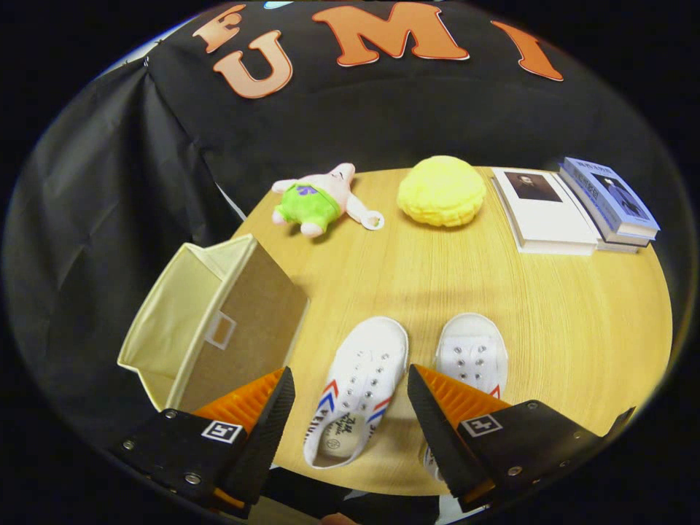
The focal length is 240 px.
spatial distance the spot at [421, 157] to the spot at [507, 345] (centimeters) = 60.9
the spot at [421, 157] distance from viewpoint (centimeters) = 62.2
real distance the spot at [187, 391] to the spot at [425, 374] (centimeters) = 20.9
lens-to-spot at [534, 297] distance (centimeters) = 26.7
the spot at [507, 345] distance from lens (centimeters) = 23.9
closest to lens, the spot at [432, 191] or the spot at [370, 117] = spot at [432, 191]
camera depth of the spot at [425, 374] (centimeters) = 12.2
